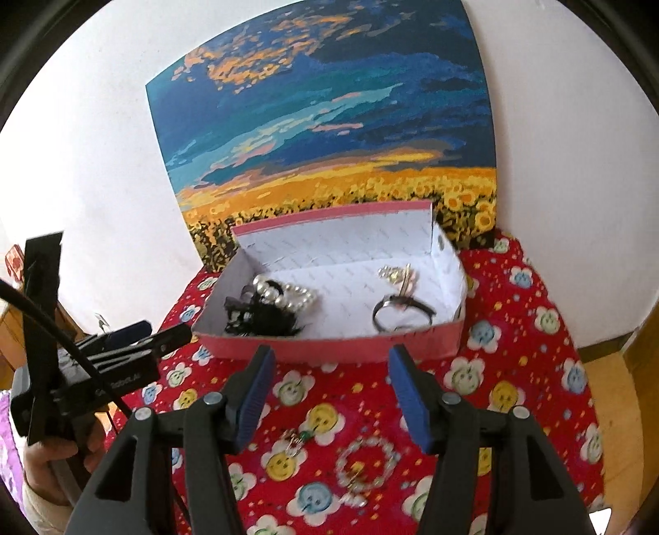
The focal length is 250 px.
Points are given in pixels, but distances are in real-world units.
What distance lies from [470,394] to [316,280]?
235 millimetres

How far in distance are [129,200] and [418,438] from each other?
0.67 m

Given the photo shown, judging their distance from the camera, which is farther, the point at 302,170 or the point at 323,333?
the point at 302,170

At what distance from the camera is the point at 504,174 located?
0.934ft

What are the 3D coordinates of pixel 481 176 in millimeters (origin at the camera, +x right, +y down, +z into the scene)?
(193, -139, 258)

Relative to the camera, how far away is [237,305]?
25.7 centimetres

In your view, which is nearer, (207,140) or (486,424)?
(486,424)

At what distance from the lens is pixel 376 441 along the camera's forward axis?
17.0cm

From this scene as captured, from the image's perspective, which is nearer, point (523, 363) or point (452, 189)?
point (523, 363)

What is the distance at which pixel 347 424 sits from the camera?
7.41 inches

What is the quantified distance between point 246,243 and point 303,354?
201 mm

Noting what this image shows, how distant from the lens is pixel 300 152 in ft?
0.95

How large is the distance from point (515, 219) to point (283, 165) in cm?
36.6

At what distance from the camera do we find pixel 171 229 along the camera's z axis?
46.1 centimetres

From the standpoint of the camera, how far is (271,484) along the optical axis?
0.16m

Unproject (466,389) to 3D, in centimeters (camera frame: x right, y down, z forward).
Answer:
(11.6, 8.9, 17.9)

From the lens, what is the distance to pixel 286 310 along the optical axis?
0.27 m

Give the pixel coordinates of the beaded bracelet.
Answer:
(368, 463)
